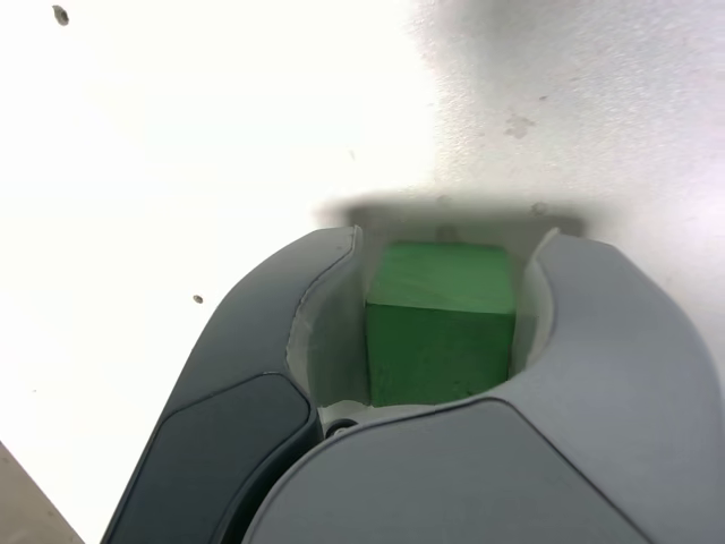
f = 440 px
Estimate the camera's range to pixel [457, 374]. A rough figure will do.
12 centimeters
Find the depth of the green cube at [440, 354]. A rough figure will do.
12 centimeters
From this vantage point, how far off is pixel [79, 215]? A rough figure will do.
18 centimeters
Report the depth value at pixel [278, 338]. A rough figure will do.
8 centimeters
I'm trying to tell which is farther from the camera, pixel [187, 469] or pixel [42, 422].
Pixel [42, 422]
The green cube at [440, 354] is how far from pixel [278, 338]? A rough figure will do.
5 centimeters
